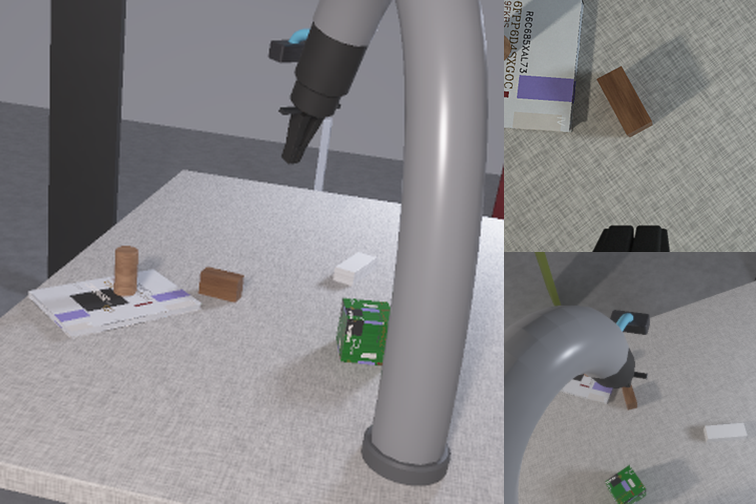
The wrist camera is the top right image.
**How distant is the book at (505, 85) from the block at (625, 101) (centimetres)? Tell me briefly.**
approx 12.4 centimeters

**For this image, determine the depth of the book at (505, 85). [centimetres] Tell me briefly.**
The depth is 35.8 centimeters.

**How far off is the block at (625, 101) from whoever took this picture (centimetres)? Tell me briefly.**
Close to 32.1 centimeters.

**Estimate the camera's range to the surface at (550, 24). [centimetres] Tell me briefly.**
Estimated at 36.1 centimeters.

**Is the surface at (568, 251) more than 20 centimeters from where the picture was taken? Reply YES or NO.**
YES

